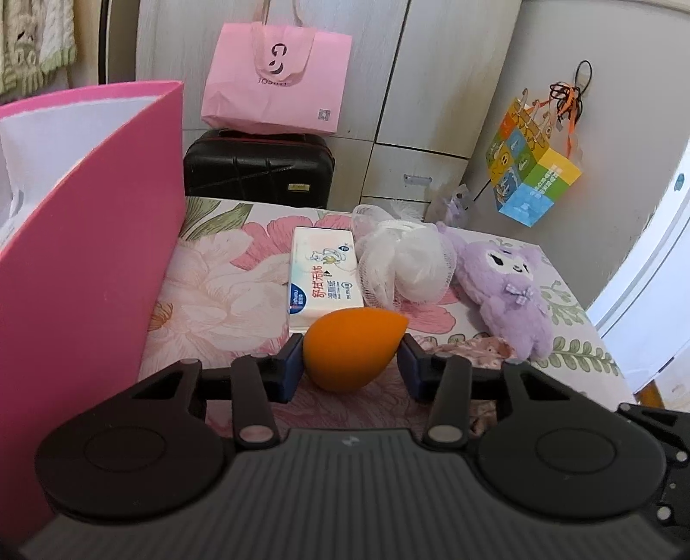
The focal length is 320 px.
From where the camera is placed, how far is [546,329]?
18.6cm

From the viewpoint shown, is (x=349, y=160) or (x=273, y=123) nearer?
(x=273, y=123)

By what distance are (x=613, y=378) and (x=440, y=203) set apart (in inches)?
33.46

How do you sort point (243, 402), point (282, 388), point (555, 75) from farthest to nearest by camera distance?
point (555, 75)
point (282, 388)
point (243, 402)

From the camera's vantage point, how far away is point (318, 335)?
0.129 meters

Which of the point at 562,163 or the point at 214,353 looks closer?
the point at 214,353

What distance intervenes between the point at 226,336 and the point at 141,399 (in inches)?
4.08

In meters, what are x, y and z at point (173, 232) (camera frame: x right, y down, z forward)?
(-0.122, -0.024, 0.200)

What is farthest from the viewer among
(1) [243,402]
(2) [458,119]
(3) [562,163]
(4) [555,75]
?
(2) [458,119]

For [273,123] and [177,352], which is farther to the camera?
[273,123]

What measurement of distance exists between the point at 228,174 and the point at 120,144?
586 mm

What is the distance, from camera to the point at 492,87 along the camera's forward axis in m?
0.803

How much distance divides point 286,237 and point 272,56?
1.907 ft

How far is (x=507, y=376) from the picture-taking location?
0.083 meters

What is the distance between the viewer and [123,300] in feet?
0.385

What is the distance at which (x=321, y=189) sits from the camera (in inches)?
28.08

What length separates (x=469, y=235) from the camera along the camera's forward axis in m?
0.309

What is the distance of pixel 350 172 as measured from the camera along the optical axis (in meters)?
0.942

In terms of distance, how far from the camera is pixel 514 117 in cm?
64.5

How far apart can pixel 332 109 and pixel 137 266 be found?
0.628m

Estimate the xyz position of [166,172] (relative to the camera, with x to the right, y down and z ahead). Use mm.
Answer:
(-111, -58, 169)

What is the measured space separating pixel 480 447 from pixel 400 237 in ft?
0.482

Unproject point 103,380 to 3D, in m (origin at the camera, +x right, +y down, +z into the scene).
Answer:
(-0.095, 0.044, 0.092)
